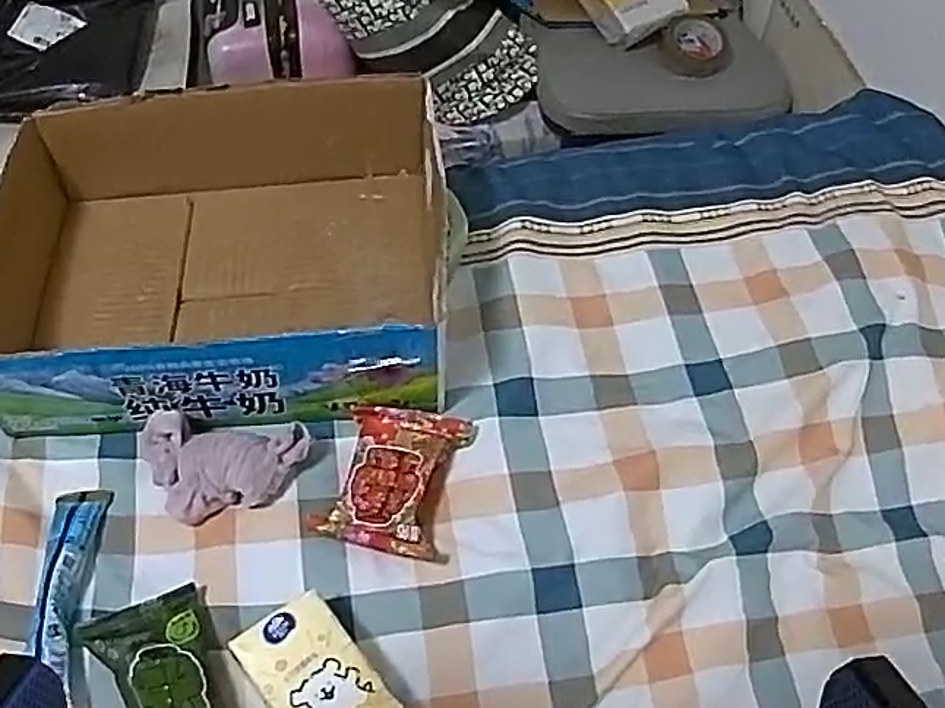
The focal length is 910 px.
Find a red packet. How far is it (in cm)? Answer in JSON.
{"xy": [395, 490], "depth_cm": 58.6}
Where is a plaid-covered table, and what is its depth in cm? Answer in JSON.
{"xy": [670, 582], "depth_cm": 56.7}
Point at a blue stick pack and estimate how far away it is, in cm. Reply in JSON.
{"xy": [70, 568], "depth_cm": 55.5}
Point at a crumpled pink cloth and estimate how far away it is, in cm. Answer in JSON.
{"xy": [224, 473], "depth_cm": 60.7}
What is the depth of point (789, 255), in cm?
69.4
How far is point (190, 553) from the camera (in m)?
0.579
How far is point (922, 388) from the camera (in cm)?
63.2
